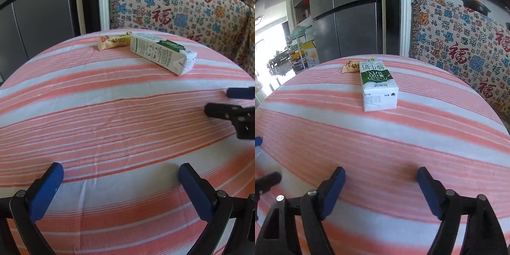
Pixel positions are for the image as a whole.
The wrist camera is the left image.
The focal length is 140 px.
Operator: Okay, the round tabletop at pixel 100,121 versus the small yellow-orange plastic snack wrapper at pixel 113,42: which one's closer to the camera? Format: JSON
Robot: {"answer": "round tabletop"}
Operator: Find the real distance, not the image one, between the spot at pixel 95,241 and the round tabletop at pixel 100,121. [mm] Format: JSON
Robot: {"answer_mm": 109}
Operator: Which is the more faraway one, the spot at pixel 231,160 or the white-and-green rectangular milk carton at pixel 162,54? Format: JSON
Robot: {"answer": "white-and-green rectangular milk carton at pixel 162,54"}
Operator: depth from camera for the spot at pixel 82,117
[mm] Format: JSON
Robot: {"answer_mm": 135}
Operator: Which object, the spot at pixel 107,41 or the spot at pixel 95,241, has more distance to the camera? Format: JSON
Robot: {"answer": "spot at pixel 107,41"}
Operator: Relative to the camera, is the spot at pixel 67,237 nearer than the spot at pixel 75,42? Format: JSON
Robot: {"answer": true}
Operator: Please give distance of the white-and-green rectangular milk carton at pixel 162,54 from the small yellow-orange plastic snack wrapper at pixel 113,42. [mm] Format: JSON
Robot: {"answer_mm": 108}
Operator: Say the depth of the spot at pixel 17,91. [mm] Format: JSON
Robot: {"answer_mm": 164}
